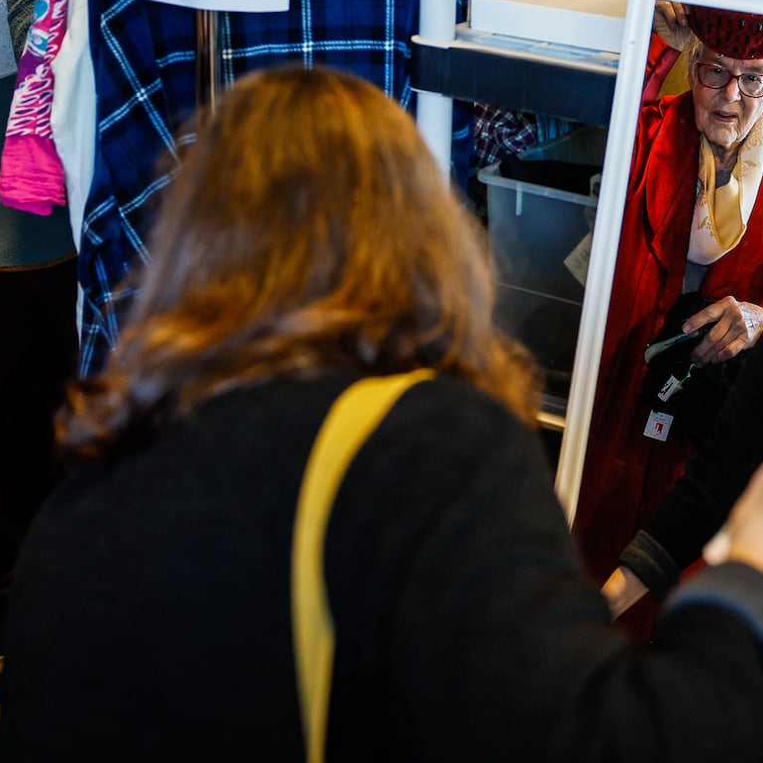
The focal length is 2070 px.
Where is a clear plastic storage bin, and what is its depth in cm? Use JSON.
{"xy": [542, 252], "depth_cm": 328.3}
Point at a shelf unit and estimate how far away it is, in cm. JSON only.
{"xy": [597, 71], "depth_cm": 306.5}
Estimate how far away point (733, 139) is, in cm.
305.4
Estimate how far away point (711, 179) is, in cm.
306.3
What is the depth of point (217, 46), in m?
3.362
